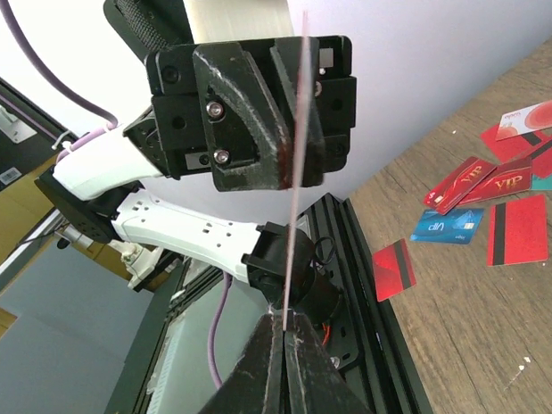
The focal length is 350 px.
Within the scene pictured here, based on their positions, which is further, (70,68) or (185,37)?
(70,68)

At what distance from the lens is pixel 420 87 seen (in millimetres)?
638

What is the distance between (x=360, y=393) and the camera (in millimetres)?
367

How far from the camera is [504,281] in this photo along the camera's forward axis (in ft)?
1.102

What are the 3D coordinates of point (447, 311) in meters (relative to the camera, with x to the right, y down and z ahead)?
(0.179, 0.109, 0.359)

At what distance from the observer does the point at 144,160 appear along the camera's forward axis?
33.4cm

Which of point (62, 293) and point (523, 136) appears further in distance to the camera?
point (62, 293)

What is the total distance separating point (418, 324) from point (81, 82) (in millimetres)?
664

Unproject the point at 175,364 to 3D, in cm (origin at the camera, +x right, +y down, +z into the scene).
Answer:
(-21.3, 33.3, 73.1)

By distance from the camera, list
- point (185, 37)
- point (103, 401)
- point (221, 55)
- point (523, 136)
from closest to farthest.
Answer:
1. point (221, 55)
2. point (185, 37)
3. point (523, 136)
4. point (103, 401)

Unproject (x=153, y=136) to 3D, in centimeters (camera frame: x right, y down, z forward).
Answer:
(-10.2, -5.8, 29.0)

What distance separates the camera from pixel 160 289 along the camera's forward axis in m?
3.582

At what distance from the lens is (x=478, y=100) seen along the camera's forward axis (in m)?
0.562

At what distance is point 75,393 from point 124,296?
930 millimetres

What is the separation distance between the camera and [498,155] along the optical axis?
17.68 inches

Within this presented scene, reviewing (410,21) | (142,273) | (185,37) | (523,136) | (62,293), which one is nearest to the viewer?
(185,37)

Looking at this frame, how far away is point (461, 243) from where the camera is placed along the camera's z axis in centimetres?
40.3

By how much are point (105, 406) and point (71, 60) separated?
3141 mm

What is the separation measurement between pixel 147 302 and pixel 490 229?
3.688 metres

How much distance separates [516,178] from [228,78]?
40.9 centimetres

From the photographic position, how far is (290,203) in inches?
30.07

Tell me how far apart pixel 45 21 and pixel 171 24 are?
0.522 metres

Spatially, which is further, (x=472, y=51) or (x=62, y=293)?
(x=62, y=293)
